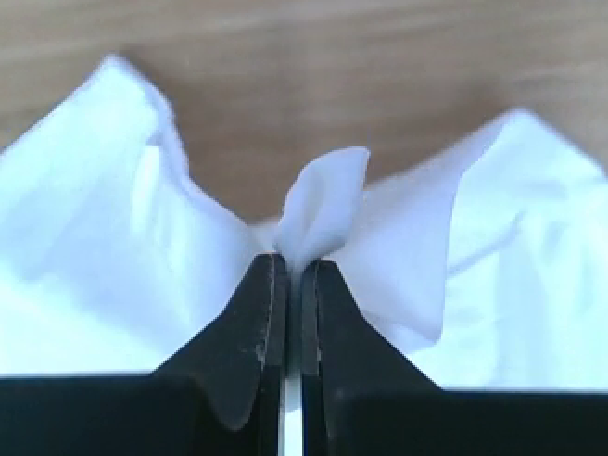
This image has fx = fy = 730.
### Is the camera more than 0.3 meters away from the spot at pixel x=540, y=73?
no

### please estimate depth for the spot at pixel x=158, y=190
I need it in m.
0.237 meters

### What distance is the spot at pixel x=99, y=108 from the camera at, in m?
0.235 meters

